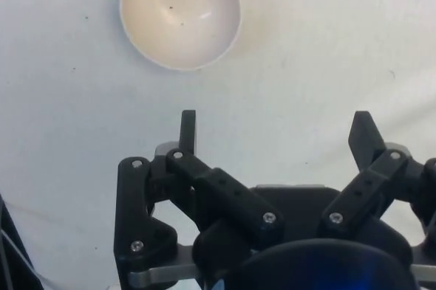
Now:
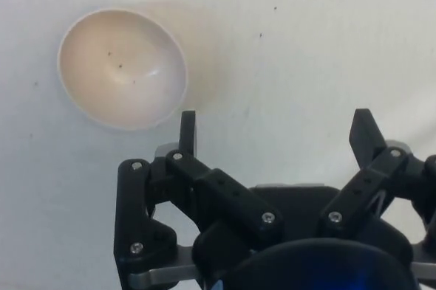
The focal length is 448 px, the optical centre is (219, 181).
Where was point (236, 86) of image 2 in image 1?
[279, 37]
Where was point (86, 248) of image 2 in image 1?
[112, 185]
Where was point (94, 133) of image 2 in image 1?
[136, 73]
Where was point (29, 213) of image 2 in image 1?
[62, 146]
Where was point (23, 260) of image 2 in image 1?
[48, 192]
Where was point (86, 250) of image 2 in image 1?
[110, 187]
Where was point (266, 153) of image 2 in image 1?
[296, 105]
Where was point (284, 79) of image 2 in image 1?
[325, 34]
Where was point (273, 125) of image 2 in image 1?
[308, 78]
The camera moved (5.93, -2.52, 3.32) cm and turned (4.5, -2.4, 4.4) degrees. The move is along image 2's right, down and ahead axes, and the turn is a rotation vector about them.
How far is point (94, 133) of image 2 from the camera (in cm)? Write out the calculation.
In image 1: (136, 73)
Lens distortion: small
Corrected for the turn = (136, 73) rotated by (-4.5, 2.4, -4.4) degrees = (150, 116)
Shift in x = 150 - 94 = 56 px
Pixels from centre = 150 - 219 = -69 px
Depth = (focal length * move right - pixels from centre * move ahead) / shift = (448 * 5.93 - (-69) * 3.32) / 56 = (2656.64 - (-229.08)) / 56 = 2885.72 / 56 = 51.5 cm
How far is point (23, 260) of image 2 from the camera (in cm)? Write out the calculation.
In image 1: (48, 192)
Lens distortion: small
Corrected for the turn = (48, 192) rotated by (-4.5, 2.4, -4.4) degrees = (71, 239)
Shift in x = 71 - 23 = 48 px
Pixels from centre = 71 - 219 = -148 px
Depth = (focal length * move right - pixels from centre * move ahead) / shift = (448 * 5.93 - (-148) * 3.32) / 48 = (2656.64 - (-491.36)) / 48 = 3148 / 48 = 65.6 cm
